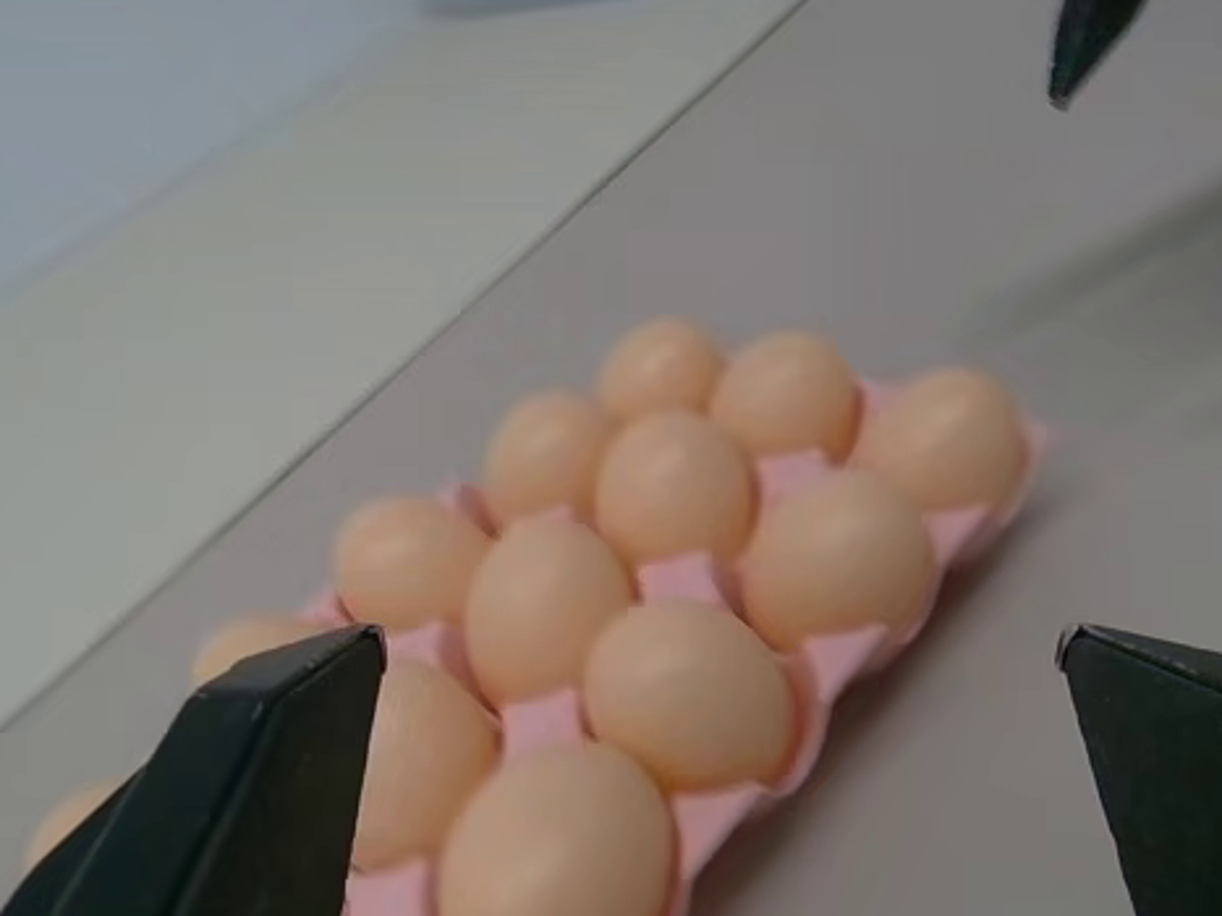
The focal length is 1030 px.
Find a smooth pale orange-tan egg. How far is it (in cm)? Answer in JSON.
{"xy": [556, 870], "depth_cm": 17.3}
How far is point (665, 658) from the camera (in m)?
0.196
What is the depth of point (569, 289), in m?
0.416
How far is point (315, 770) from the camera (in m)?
0.081
